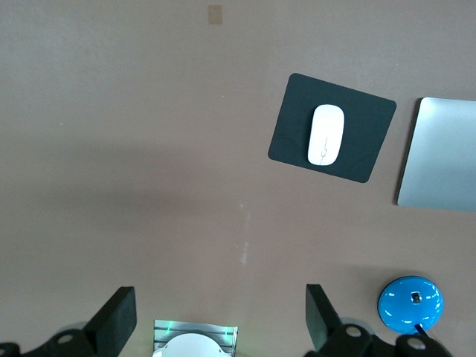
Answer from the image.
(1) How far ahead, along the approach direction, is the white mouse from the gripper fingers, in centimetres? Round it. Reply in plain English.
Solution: 37 cm along the approach axis.
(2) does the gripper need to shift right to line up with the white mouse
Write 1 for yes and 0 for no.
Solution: 1
